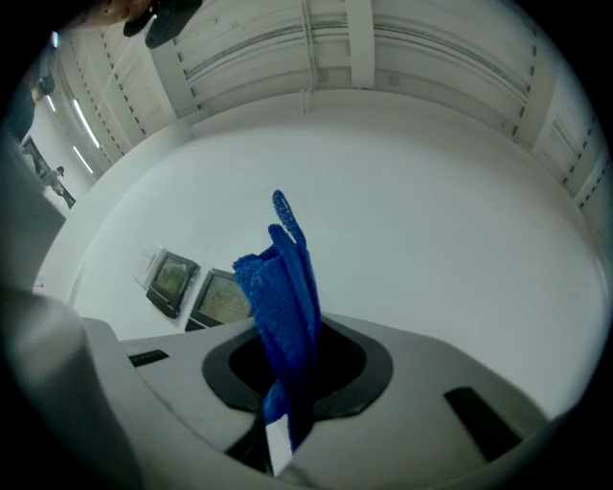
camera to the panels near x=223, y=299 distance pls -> Roughly 143 millimeters.
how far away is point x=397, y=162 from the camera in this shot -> Roughly 273 millimeters.
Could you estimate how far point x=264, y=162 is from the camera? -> Roughly 343 millimeters.
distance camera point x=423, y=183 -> Roughly 221 millimeters.
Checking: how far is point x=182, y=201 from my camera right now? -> Roughly 308 millimeters.
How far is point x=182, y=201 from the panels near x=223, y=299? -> Roughly 338 millimeters.
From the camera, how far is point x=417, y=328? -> Roughly 106 millimeters.
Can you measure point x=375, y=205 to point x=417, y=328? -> Roughly 168 millimeters.
